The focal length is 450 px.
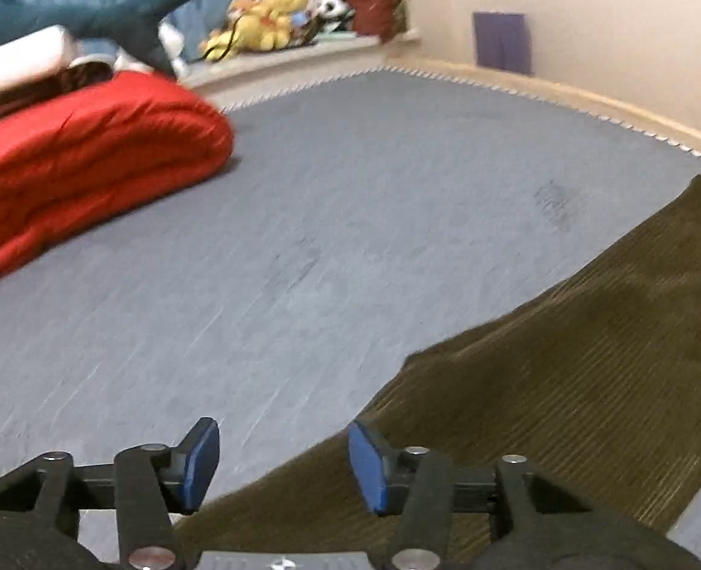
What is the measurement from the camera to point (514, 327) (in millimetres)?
352

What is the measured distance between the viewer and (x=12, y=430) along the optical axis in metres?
0.370

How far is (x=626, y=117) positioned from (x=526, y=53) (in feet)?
2.213

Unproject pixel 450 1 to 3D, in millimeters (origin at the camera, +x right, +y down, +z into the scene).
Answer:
(470, -1213, 1615)

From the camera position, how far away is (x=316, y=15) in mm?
1556

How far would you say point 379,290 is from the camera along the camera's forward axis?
512 mm

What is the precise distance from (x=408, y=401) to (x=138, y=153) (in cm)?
69.9

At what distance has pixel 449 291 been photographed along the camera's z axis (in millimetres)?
498

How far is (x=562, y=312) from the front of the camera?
0.357 meters

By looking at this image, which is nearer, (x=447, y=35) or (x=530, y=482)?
(x=530, y=482)

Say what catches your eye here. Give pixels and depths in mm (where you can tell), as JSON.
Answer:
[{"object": "folded red quilted blanket", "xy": [89, 159], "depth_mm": 684}, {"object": "olive-brown ribbed corduroy pants", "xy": [571, 352]}]

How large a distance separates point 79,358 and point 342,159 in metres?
0.604

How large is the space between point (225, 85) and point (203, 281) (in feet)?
3.287

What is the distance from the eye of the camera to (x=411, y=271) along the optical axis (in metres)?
0.537

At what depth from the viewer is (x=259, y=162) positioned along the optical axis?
91.0 centimetres

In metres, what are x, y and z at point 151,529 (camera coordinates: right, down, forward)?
(-0.032, 0.041, 0.062)

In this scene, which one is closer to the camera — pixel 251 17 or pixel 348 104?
pixel 348 104
